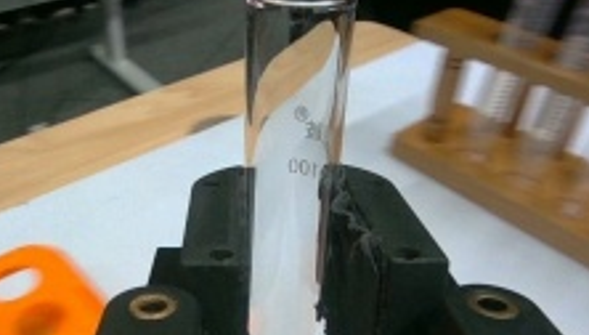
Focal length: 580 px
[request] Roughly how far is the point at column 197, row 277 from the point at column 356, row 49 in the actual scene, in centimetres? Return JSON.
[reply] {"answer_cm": 48.3}
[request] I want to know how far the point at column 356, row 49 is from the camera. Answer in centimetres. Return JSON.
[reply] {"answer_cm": 53.7}
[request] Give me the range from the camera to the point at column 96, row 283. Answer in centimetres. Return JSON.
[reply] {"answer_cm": 25.8}
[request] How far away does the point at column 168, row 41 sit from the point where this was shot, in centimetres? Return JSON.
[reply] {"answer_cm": 200.6}
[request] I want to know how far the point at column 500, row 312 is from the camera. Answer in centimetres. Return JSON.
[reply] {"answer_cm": 7.3}
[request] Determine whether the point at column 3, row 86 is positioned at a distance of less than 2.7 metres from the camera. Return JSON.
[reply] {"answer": true}
